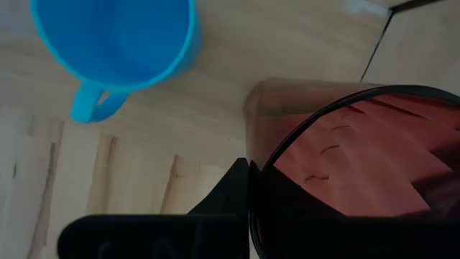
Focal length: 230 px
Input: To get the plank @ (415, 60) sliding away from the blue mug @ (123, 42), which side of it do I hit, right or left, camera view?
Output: left
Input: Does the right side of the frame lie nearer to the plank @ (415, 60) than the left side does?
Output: yes
